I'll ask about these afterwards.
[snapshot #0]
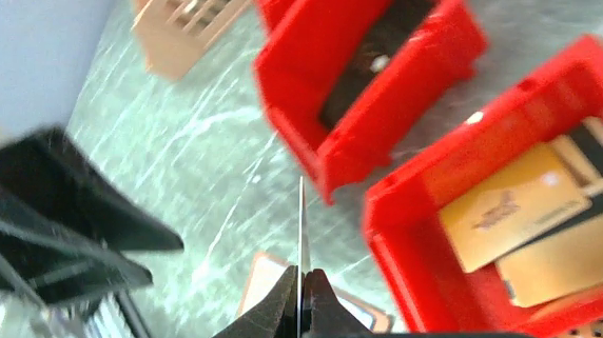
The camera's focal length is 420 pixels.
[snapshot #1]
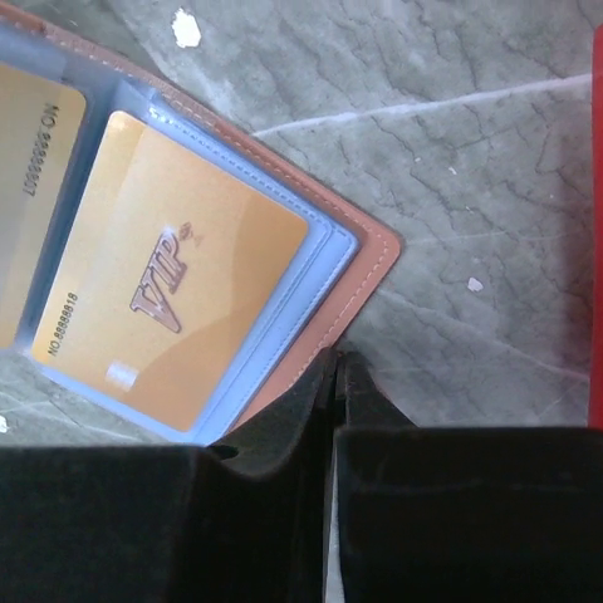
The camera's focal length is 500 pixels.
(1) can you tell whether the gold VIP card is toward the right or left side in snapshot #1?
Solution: Left.
